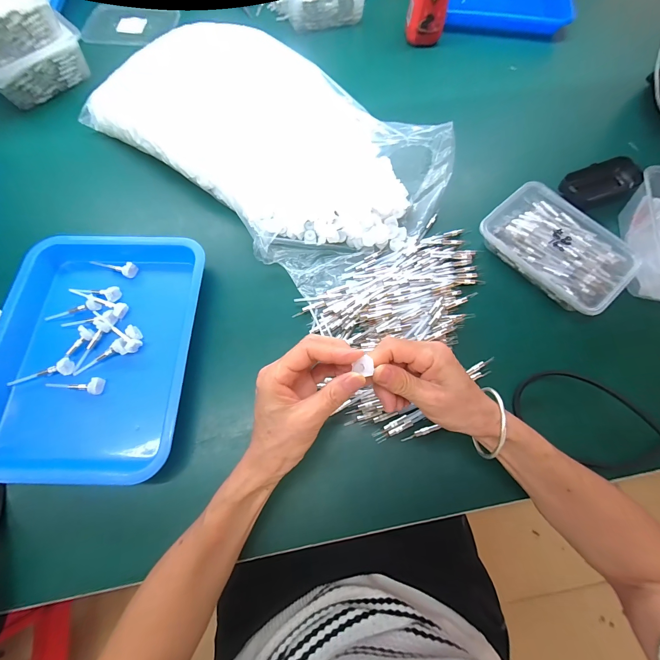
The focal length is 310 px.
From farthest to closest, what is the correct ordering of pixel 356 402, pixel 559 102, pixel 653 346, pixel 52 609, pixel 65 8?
pixel 52 609 > pixel 65 8 > pixel 559 102 > pixel 653 346 > pixel 356 402

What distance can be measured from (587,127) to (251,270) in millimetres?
611

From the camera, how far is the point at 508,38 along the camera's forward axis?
587 mm

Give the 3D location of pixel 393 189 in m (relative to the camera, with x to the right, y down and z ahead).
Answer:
(0.089, -0.198, 0.442)

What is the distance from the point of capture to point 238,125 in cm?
45.5

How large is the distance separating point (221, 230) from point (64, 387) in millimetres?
267

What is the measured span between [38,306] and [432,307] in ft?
1.580

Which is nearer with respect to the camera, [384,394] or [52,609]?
[384,394]

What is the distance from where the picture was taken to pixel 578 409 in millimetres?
385

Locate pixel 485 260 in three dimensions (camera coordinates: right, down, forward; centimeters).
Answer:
(20.8, -9.3, 42.2)

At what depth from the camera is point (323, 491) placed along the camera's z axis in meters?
0.334

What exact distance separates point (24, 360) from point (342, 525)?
412 millimetres

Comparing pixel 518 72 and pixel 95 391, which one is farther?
pixel 518 72

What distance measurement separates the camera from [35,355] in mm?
381

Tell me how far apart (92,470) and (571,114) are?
0.863 m

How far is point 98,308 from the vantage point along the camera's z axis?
387 millimetres

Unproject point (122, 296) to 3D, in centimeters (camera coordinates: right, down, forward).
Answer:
(-26.5, -4.3, 40.3)

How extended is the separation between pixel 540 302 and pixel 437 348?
0.779ft

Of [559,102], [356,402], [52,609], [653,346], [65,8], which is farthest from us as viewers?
[52,609]

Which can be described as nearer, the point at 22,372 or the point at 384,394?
the point at 384,394

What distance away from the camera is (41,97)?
528 millimetres

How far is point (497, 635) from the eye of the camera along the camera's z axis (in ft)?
1.330

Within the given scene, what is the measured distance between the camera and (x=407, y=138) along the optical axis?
40.5cm
